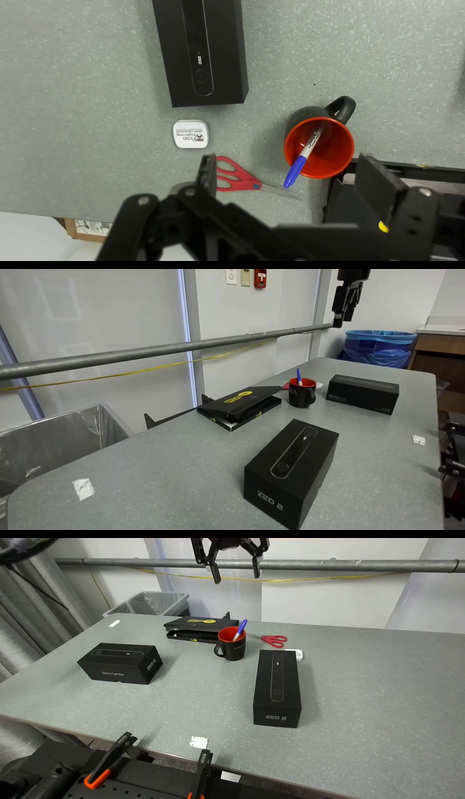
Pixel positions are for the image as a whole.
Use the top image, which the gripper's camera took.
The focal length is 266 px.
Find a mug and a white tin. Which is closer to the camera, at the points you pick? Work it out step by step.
Mug: pixel (335, 157), depth: about 38.3 cm
White tin: pixel (191, 134), depth: about 45.8 cm
Compare the depths: 38.3 < 45.8
Answer: mug
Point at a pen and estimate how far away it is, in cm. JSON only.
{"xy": [302, 155], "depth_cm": 36.5}
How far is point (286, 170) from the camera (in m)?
0.47
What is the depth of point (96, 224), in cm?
80.5
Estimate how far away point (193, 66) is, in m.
0.35
